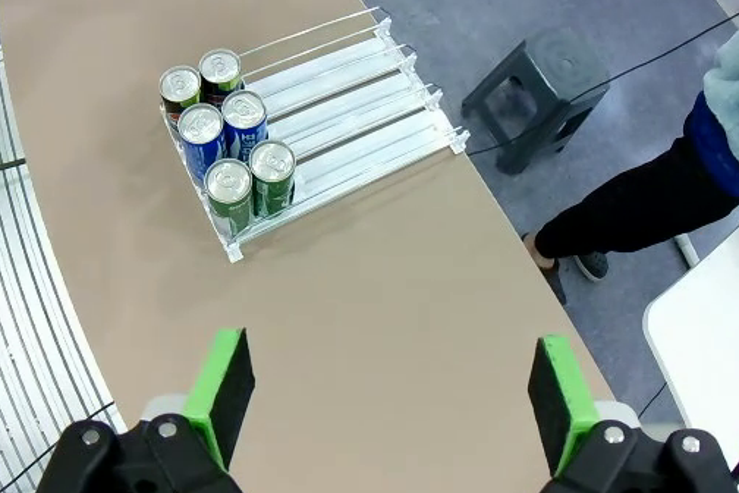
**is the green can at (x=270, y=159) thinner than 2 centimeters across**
No

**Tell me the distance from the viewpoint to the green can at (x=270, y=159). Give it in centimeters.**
56.9

